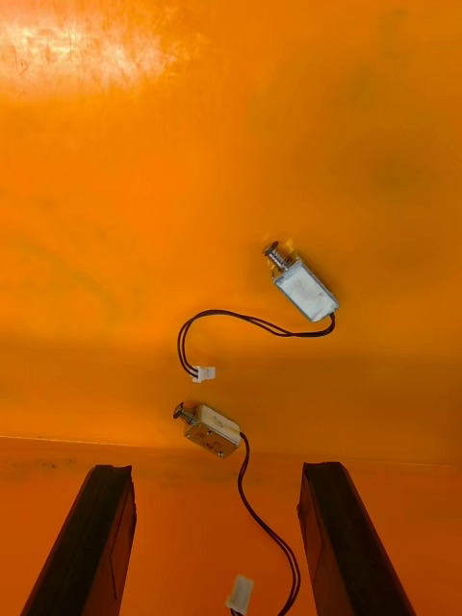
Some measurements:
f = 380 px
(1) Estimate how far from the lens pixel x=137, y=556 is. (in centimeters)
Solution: 12.7 cm
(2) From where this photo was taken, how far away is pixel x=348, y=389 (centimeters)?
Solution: 14.6 cm
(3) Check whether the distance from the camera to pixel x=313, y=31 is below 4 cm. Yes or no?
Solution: No
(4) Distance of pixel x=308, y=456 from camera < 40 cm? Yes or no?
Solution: Yes
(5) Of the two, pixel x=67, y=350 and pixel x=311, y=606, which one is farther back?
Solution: Pixel x=67, y=350
